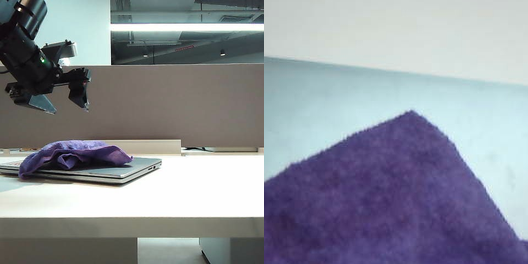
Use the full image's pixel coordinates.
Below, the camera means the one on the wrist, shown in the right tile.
Need depth of the rag at <386, 256> from the camera. No need to be exact.

roughly 181 mm

How much farther from the viewer is the spot at pixel <393, 29> than the spot at pixel <467, 95>? No need to be exact.

roughly 66 mm

i need the depth for the spot at pixel <268, 132>
No need to be exact.

roughly 270 mm

